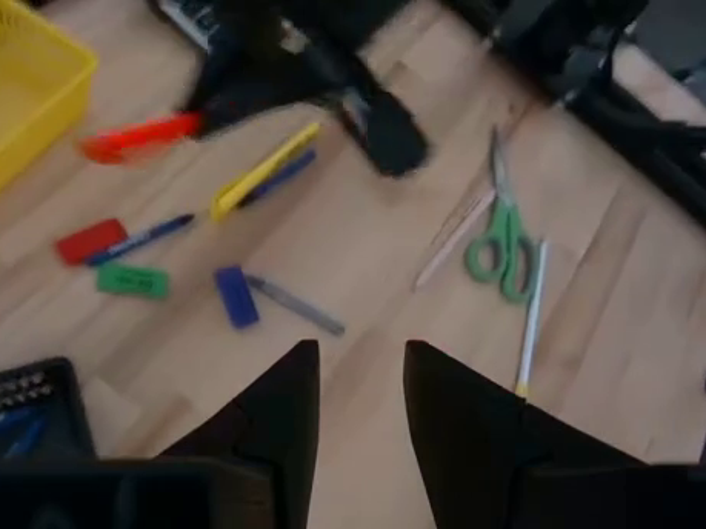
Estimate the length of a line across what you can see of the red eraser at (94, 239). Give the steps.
True size ≈ 4.7 cm
Edge pixels: (61, 256), (122, 226)
Size in the image = √((122 - 61)² + (256 - 226)²) = 68 px
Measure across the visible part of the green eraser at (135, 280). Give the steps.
True size ≈ 5.1 cm
Edge pixels: (97, 276), (169, 285)
Size in the image = √((169 - 97)² + (285 - 276)²) = 73 px
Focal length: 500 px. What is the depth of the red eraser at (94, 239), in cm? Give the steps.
Distance from the camera = focal length × true size / size in the image = 500 × 4.7 / 68 = 34.6 cm
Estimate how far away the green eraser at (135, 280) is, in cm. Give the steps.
Distance from the camera = focal length × true size / size in the image = 500 × 5.1 / 73 = 34.9 cm
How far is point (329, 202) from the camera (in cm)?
44.2
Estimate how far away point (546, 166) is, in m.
0.538
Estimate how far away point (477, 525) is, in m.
0.069
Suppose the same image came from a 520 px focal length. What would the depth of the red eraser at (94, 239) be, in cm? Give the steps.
Distance from the camera = focal length × true size / size in the image = 520 × 4.7 / 68 = 35.9 cm
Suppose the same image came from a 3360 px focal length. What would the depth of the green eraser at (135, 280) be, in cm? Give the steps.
Distance from the camera = focal length × true size / size in the image = 3360 × 5.1 / 73 = 234.7 cm
